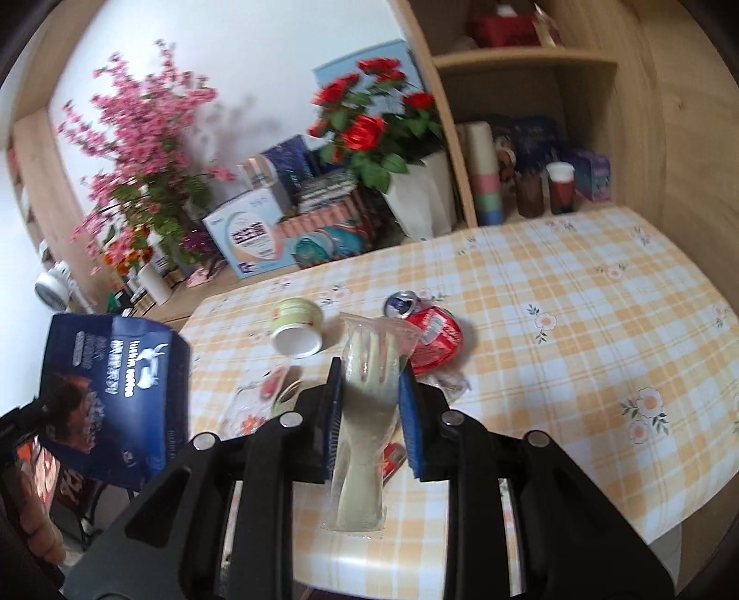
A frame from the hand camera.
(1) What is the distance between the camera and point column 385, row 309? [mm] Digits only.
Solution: 406
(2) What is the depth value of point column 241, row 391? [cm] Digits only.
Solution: 40.0
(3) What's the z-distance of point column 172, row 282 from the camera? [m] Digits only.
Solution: 1.169
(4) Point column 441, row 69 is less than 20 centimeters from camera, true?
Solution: No
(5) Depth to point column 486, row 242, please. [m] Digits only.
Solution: 0.502
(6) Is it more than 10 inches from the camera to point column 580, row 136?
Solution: Yes
